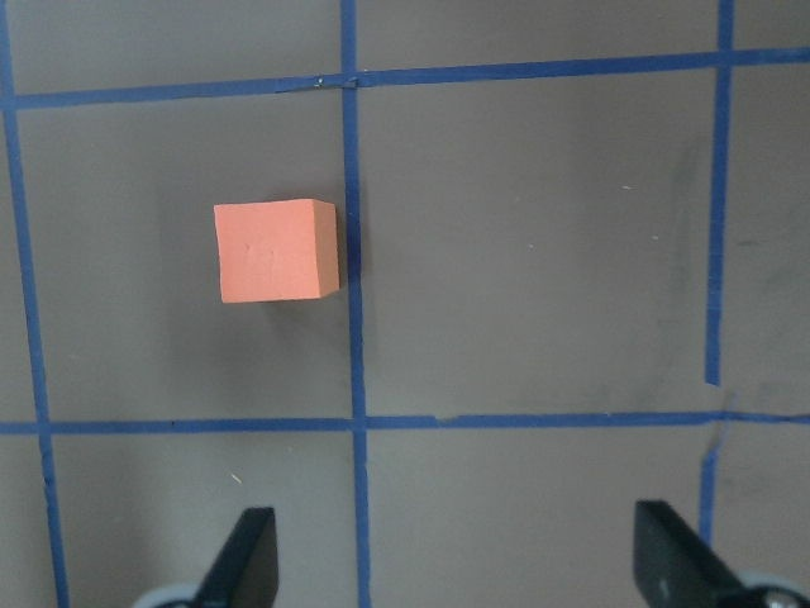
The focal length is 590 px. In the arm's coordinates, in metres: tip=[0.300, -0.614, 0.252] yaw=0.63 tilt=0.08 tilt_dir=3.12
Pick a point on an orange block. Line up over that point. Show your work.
Orange block: at (276, 246)
Where the gripper would land: (451, 369)
Offset right in the picture: about -0.102 m
Offset up in the picture: about 0.084 m
Picture right, in the arm's axes = (cos(yaw), sin(yaw)) = (cos(0.63), sin(0.63)) = (0.808, 0.589)
Picture up, in the arm's axes = (-sin(yaw), cos(yaw)) = (-0.589, 0.808)
Move = offset right * picture right + offset up * picture up = -0.102 * (0.808, 0.589) + 0.084 * (-0.589, 0.808) = (-0.132, 0.008) m
New position = tip + move = (0.300, -0.614) + (-0.132, 0.008) = (0.168, -0.606) m
Distance to move = sqrt((-0.132)^2 + 0.008^2) = 0.132 m
Lined up before the move (within 0.02 m)? 0.132 >= 0.02, so no
